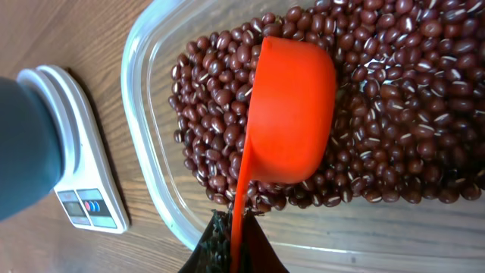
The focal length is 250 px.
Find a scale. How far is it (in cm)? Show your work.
Pixel: (86, 192)
Edge pixels: (44, 65), (99, 230)
Span in pixels = sqrt((99 - 44)**2 + (230 - 65)**2) = 174 px
Actual span ~ 21.6 cm
Distance from the camera = focal length * actual span / span in pixels = 250 * 21.6 / 174 = 31.0 cm
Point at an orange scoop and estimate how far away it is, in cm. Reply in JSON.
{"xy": [295, 84], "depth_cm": 9.1}
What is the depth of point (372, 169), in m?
0.10
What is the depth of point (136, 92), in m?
0.12
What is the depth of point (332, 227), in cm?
15.4
